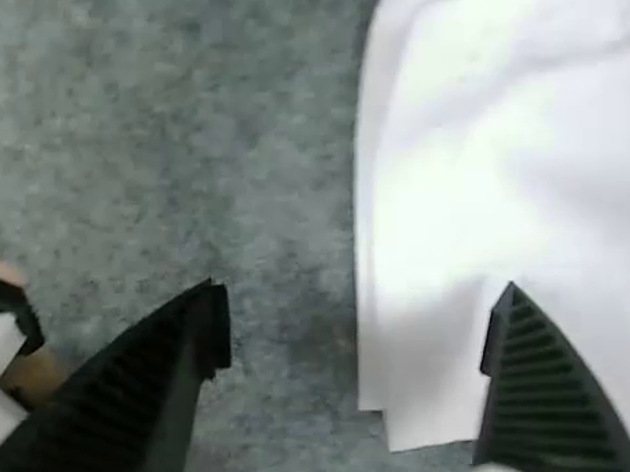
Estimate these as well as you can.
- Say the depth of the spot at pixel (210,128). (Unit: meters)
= 0.122
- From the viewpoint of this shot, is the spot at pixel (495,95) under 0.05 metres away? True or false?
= False
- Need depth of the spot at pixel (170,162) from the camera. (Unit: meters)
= 0.127
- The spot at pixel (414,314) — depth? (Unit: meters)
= 0.144
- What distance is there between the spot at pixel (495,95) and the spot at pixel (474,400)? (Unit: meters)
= 0.079
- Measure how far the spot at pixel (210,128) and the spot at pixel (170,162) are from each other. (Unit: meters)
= 0.012
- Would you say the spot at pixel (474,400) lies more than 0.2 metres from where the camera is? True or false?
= False
